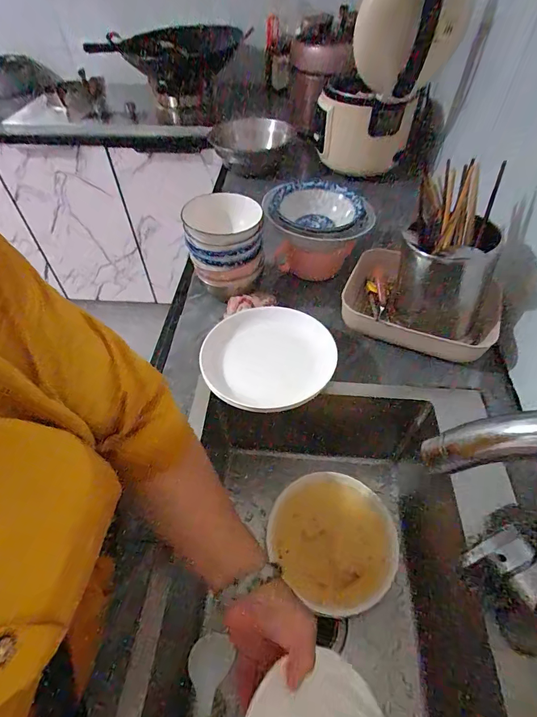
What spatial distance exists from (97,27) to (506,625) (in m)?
1.610

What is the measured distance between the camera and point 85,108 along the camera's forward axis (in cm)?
117.8

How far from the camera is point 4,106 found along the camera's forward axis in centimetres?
125.7

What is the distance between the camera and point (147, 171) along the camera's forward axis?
47.81 inches

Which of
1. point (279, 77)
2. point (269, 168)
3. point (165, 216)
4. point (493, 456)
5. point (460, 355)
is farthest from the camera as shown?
point (165, 216)

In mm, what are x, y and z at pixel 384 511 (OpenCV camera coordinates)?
(192, 253, 612)

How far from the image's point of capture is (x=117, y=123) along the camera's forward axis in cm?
118.9

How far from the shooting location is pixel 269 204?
652mm

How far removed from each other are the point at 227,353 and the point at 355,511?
33.7cm

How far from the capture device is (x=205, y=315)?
688 millimetres

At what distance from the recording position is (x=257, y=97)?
1280 millimetres

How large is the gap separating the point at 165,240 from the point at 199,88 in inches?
20.34

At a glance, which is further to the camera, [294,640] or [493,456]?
[294,640]

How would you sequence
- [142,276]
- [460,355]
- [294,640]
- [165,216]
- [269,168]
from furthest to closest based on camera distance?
[142,276] → [165,216] → [269,168] → [460,355] → [294,640]

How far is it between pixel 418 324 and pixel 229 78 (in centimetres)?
95.6

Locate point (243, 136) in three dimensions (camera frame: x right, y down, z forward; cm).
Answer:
(-6.0, -54.0, 89.4)

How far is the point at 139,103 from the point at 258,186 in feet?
1.781

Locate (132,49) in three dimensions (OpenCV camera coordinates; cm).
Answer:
(-39.6, -90.0, 107.3)

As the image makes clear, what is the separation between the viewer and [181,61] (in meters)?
1.035

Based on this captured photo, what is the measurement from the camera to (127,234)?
55.85 inches

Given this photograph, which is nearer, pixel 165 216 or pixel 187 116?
pixel 187 116

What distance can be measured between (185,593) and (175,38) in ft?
4.184

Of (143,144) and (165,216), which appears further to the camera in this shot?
(165,216)
